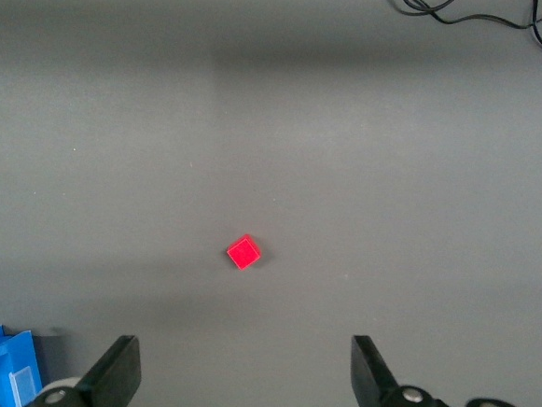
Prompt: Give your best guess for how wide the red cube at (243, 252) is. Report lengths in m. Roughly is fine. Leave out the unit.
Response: 0.04

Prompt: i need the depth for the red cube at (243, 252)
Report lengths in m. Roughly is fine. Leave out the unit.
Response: 0.54

